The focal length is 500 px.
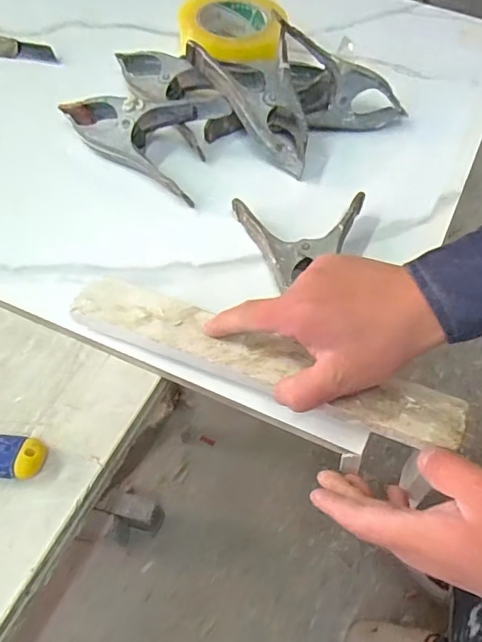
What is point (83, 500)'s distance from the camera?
1.143 ft

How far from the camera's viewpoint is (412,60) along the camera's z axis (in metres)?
0.627

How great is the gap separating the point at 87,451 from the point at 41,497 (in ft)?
0.138

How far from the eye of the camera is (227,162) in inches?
20.54

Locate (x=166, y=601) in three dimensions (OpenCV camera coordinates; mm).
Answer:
(-165, 619, 1058)

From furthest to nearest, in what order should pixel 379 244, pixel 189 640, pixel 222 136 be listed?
pixel 189 640 > pixel 222 136 > pixel 379 244

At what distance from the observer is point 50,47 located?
609 mm

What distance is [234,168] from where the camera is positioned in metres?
0.516

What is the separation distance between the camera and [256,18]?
2.020ft

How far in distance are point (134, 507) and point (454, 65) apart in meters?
0.940

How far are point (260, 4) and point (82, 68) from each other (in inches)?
8.48

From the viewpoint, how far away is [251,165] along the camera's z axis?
51.8 cm

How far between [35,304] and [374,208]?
0.315 metres

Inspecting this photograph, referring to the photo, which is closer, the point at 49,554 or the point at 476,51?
the point at 49,554

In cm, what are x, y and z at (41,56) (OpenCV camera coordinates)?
(-21.9, -29.1, 60.6)

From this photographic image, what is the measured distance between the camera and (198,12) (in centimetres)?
59.7

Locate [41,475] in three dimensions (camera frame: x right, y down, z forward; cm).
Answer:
(-13.9, 10.9, 35.4)

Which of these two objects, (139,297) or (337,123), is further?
(337,123)

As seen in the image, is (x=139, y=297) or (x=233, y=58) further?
(x=233, y=58)

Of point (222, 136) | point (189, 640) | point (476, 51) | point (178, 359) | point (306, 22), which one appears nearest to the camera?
point (178, 359)

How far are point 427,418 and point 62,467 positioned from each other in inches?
10.25

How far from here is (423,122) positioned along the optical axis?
55.6cm

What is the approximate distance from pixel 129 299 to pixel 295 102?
0.258 meters
